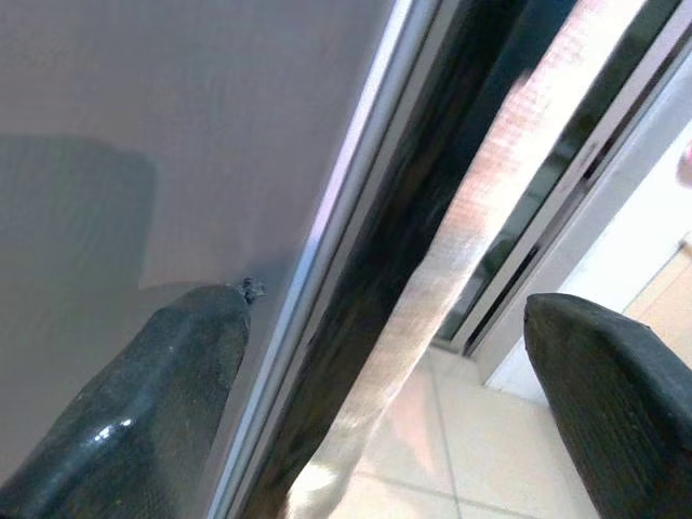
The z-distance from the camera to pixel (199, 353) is 7.2 cm.
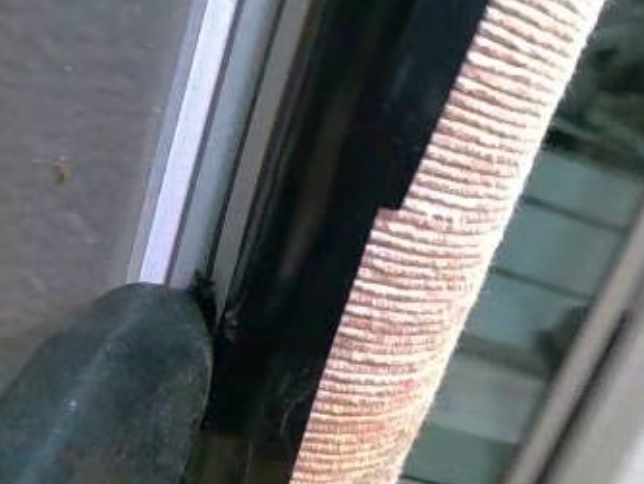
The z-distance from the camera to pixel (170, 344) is 8.3 cm.
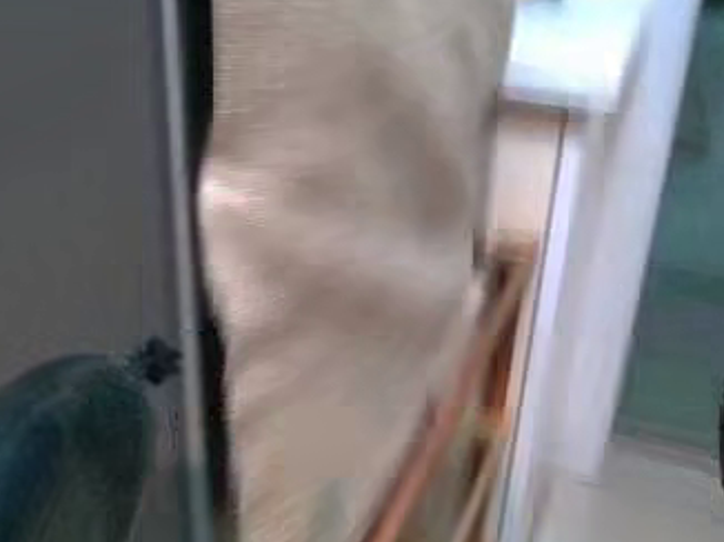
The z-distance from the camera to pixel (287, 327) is 27.8 cm.
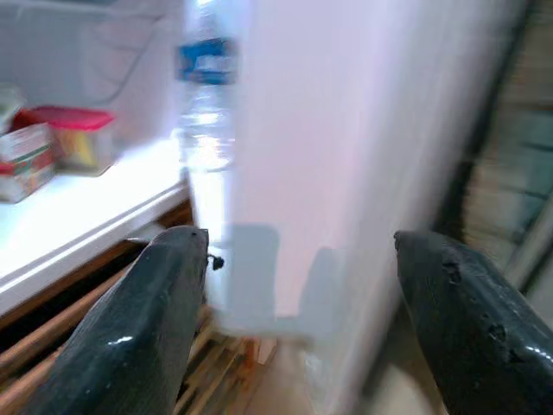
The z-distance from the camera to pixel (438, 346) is 7.6 cm.
